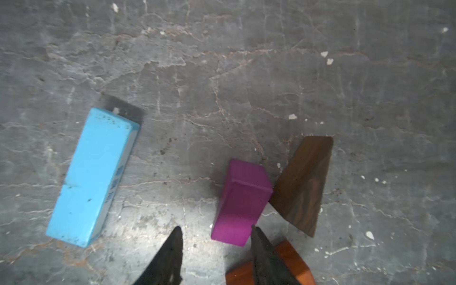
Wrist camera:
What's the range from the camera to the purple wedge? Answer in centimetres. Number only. 10.5
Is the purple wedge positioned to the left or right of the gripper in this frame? right
